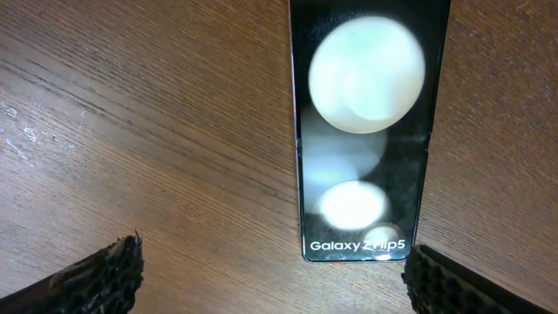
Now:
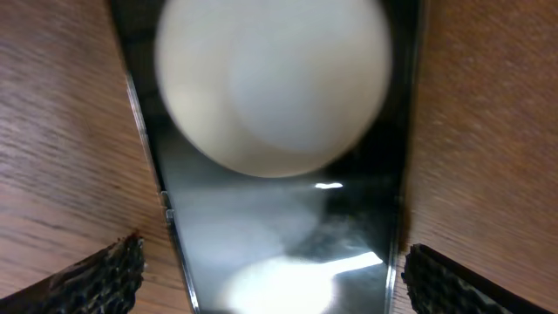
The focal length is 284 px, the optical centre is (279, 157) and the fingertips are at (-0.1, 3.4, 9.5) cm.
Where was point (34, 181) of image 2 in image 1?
[223, 130]
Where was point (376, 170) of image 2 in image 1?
[414, 131]
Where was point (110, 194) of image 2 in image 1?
[263, 140]
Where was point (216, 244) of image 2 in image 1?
[321, 170]
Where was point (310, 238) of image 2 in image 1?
[373, 172]
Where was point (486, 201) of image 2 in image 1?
[479, 157]
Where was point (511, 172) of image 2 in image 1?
[493, 139]
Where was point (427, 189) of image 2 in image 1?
[442, 147]
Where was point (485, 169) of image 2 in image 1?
[478, 137]
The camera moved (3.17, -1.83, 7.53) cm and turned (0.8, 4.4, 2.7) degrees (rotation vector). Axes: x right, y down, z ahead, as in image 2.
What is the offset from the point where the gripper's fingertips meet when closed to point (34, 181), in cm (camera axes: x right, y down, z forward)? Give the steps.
Same point in image 1: (223, 130)
Lens distortion: small
With the camera's turn undone = (223, 130) rotated by (-0.8, -4.4, -2.7) degrees = (199, 137)
Disparity in x = 199 − 34 = 165 px
Pixels from centre = 199 − 279 = -80 px
Depth = (focal length × move right − pixels from centre × move ahead) ÷ disparity = (284 × 3.17 − (-80) × 7.53) ÷ 165 = (900.28 − (-602.4)) ÷ 165 = 1502.68 ÷ 165 = 9.1 cm
Right of the camera ≈ -8.0 cm
Down from the camera ≈ 0.8 cm
From the fingertips = (right, down, depth) − fingertips = (-8.0, 0.8, 9.1) − (-0.1, 3.4, 9.5) = (-7.9, -2.6, -0.4) cm
Between the fingers? no
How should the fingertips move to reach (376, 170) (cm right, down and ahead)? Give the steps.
Same point in image 1: (414, 131)
Lens distortion: small
With the camera's turn undone = (414, 131) rotated by (-0.8, -4.4, -2.7) degrees = (387, 130)
Disparity in y = 130 − 170 = -40 px
Pixels from centre = 130 − 157 = -27 px
Depth = (focal length × move down − pixels from centre × move ahead) ÷ disparity = (284 × (-1.83) − (-27) × 7.53) ÷ (-40) = (-519.72 − (-203.31)) ÷ (-40) = -316.41 ÷ (-40) = 7.9 cm
Right of the camera = (x − centre x) × depth ÷ focal length = (376 − 279) × 7.9 ÷ 284 = 2.7 cm
Down from the camera = (y − centre y) × depth ÷ focal length = (170 − 157) × 7.9 ÷ 284 = 0.4 cm
From the fingertips = (right, down, depth) − fingertips = (2.7, 0.4, 7.9) − (-0.1, 3.4, 9.5) = (2.8, -3.0, -1.6) cm
Between the fingers? no
